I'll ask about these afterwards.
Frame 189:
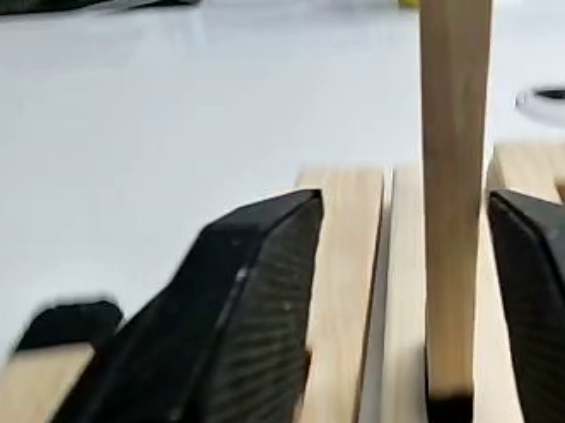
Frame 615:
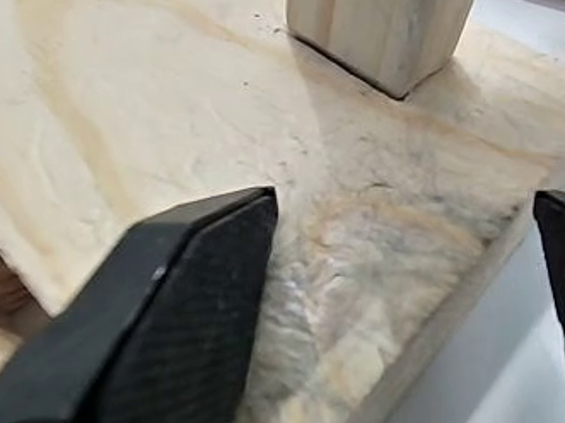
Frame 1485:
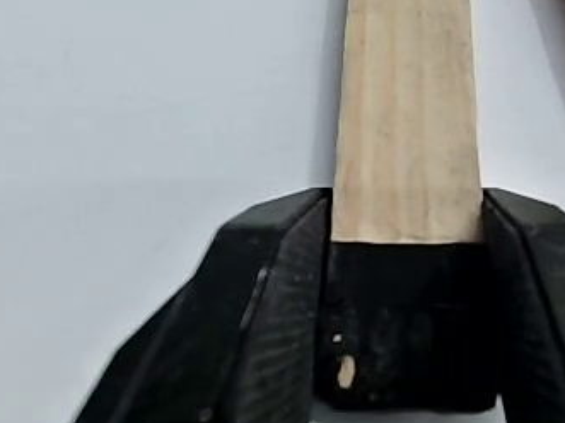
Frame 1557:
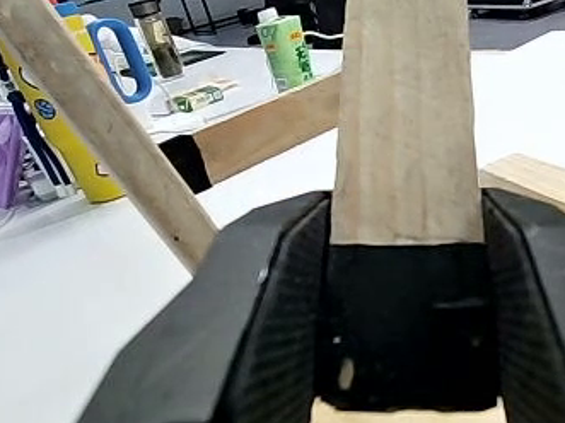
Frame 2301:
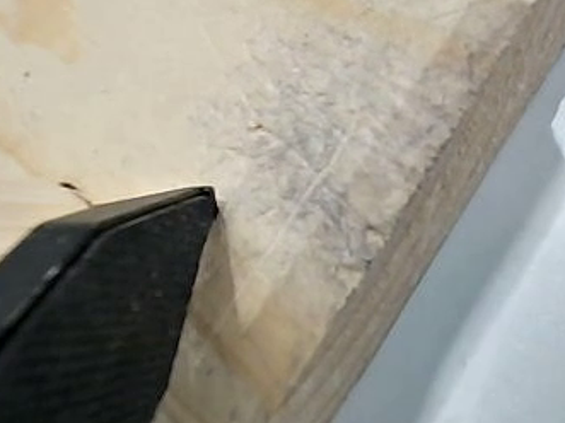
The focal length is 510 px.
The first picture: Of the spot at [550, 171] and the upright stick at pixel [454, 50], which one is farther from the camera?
The spot at [550, 171]
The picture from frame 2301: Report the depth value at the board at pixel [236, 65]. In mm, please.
118 millimeters
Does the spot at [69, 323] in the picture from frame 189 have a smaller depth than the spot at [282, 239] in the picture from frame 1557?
No
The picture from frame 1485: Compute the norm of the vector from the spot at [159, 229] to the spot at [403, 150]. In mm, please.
51 millimeters
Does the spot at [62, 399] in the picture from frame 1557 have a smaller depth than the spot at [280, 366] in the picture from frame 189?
No
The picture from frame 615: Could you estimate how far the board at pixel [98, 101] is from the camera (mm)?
131 millimeters
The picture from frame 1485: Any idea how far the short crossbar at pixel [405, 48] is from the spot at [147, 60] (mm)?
59 millimeters
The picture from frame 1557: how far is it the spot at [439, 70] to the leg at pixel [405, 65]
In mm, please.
7 millimeters
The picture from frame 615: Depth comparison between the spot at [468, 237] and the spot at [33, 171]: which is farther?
The spot at [33, 171]
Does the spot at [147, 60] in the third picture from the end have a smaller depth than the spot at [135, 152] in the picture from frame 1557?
Yes
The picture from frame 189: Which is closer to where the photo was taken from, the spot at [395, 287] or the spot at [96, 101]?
The spot at [395, 287]
